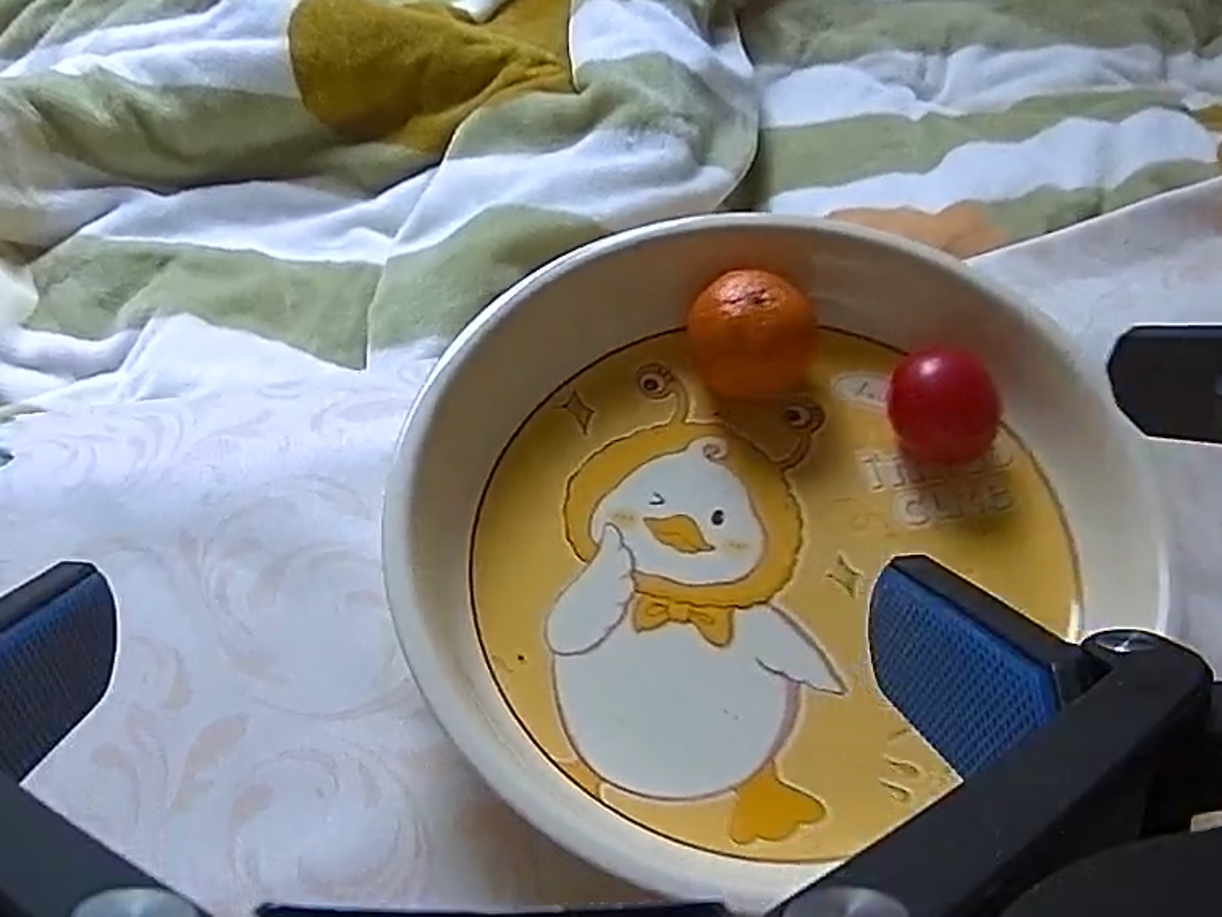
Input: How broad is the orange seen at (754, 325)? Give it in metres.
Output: Approximately 0.035 m.
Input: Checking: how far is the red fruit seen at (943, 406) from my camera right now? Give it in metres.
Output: Approximately 0.298 m.
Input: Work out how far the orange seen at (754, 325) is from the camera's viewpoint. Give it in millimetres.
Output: Approximately 312 mm.
